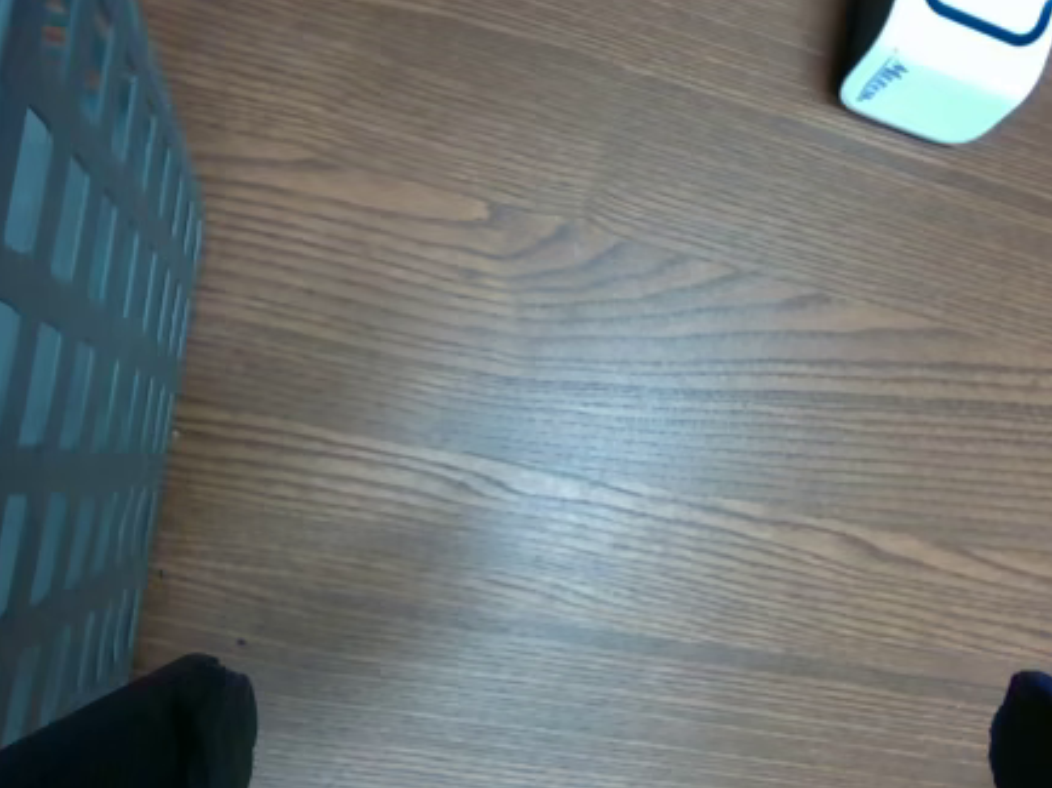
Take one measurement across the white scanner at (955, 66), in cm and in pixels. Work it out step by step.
Actual span: about 9.4 cm
Edges: (852, 66), (1043, 66)
Span in the image = 1043 - 852 = 191 px
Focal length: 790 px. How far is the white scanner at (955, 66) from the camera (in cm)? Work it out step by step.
Distance = focal length * actual span / span in the image = 790 * 9.4 / 191 = 38.9 cm
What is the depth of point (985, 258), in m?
0.45
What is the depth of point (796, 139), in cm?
42.7
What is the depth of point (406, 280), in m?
0.37
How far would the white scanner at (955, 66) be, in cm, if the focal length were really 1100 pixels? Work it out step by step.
Distance = focal length * actual span / span in the image = 1100 * 9.4 / 191 = 54.1 cm
